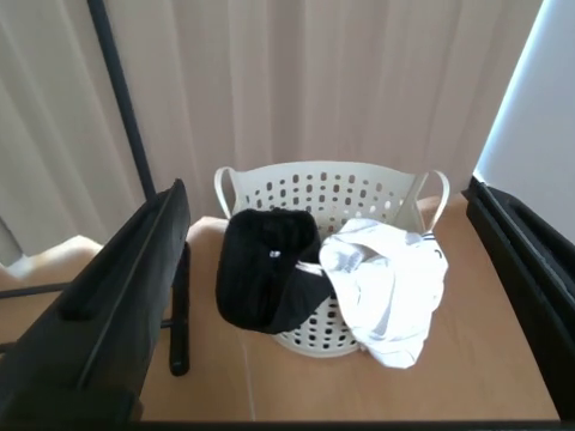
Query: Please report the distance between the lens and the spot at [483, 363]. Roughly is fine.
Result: 89 cm
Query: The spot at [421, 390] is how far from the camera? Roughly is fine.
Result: 84 cm
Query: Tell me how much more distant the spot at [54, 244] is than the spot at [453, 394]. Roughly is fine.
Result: 30 cm
